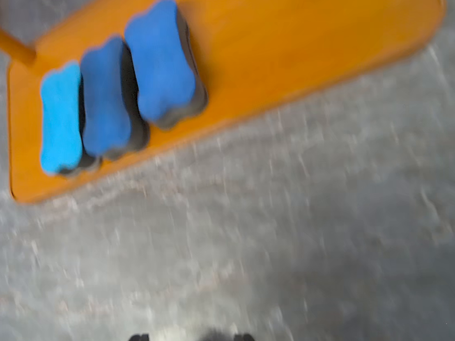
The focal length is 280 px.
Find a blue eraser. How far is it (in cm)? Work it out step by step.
Position in the image: (173, 95)
Opposite edges: (147, 11), (178, 120)
Size in pixels = √((178 - 147)² + (120 - 11)²) = 113 px
True size ≈ 6.4 cm
Depth = focal length · true size / size in pixels = 280 · 6.4 / 113 = 15.9 cm
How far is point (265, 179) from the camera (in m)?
0.155
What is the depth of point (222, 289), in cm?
15.6
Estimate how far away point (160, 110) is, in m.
0.155
